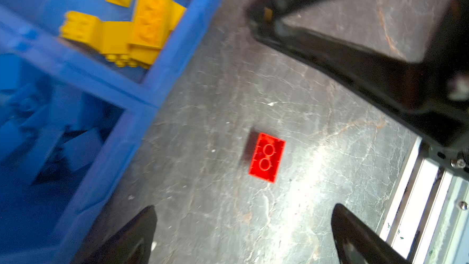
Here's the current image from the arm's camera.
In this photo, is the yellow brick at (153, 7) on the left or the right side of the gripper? Left.
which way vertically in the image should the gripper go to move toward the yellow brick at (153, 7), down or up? Up.
